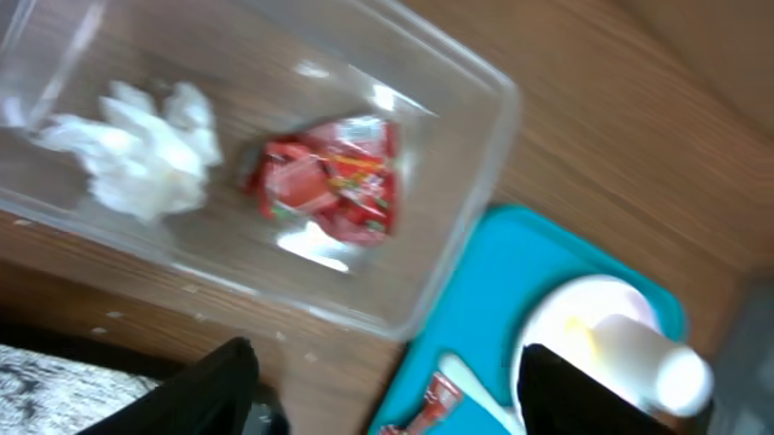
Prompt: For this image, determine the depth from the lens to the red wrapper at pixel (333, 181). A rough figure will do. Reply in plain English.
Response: Roughly 0.28 meters from the viewpoint.

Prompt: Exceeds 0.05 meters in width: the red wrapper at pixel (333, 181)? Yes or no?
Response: yes

